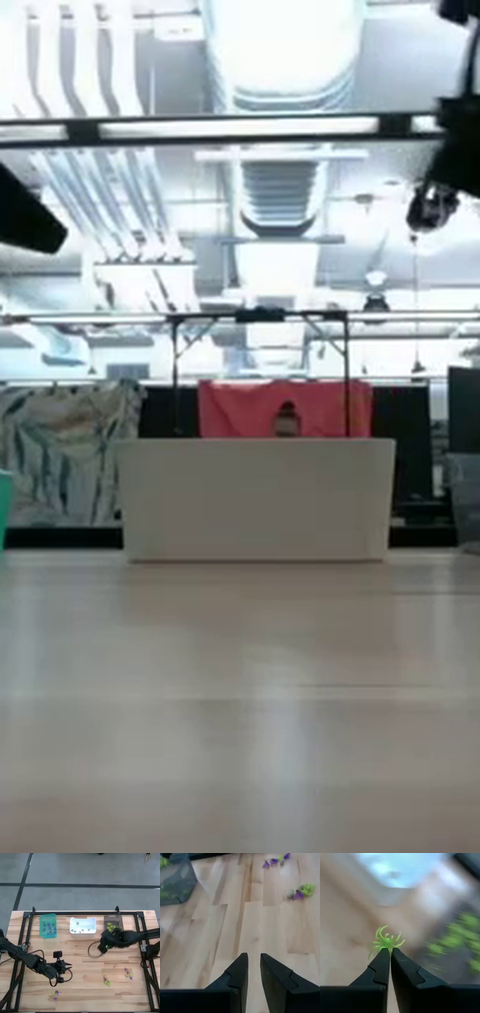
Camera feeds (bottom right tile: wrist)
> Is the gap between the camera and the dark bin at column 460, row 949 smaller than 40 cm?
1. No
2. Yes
2.
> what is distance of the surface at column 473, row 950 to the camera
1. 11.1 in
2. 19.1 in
1.
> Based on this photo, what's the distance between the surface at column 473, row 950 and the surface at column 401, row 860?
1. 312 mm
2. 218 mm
2.
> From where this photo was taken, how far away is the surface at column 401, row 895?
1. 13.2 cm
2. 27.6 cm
2.
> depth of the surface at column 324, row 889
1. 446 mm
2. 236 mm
2.
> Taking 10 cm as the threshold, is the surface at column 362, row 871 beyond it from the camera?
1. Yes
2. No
1.
